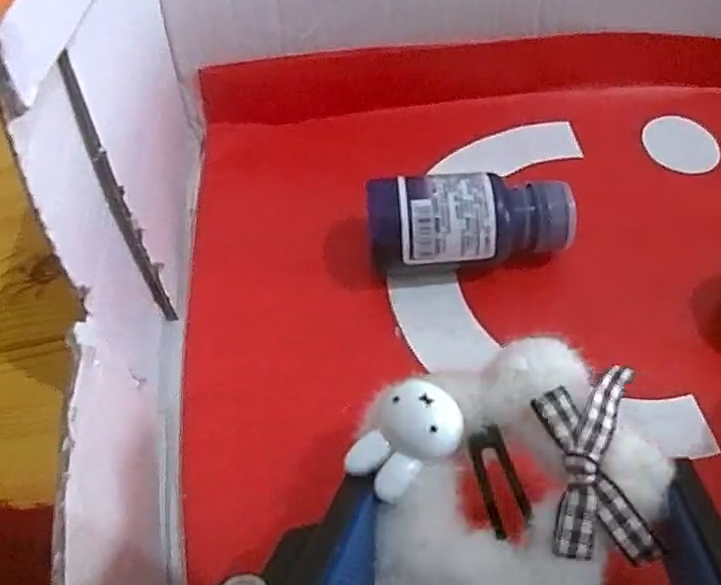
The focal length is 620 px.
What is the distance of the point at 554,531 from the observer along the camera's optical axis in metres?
0.094

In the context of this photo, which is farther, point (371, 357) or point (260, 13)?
point (260, 13)

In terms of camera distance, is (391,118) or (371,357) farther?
(391,118)

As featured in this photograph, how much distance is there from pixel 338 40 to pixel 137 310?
4.55 inches

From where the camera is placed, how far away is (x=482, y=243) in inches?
6.33

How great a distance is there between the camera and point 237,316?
0.175 m

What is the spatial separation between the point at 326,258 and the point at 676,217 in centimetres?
11.6

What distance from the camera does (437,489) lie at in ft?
0.345

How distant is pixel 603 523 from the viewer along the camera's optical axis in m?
0.093

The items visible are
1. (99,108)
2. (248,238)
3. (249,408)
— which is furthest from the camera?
(248,238)

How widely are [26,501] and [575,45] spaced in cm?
23.9

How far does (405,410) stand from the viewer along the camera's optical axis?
0.349ft

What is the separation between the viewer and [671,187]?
7.68 inches

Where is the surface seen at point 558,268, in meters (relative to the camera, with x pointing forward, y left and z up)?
(0.176, -0.059, 0.007)

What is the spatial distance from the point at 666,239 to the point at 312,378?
0.119m

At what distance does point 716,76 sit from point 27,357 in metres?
0.283

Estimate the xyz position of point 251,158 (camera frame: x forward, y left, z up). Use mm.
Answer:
(215, 40, 47)

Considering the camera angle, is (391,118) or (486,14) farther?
(391,118)

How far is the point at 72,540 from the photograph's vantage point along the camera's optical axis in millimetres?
95

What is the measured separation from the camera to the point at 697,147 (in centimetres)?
20.5

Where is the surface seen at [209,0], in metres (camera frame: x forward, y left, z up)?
(0.188, 0.056, 0.096)

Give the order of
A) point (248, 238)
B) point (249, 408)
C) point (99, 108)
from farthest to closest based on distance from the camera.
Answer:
1. point (248, 238)
2. point (249, 408)
3. point (99, 108)

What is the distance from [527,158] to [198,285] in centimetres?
11.8
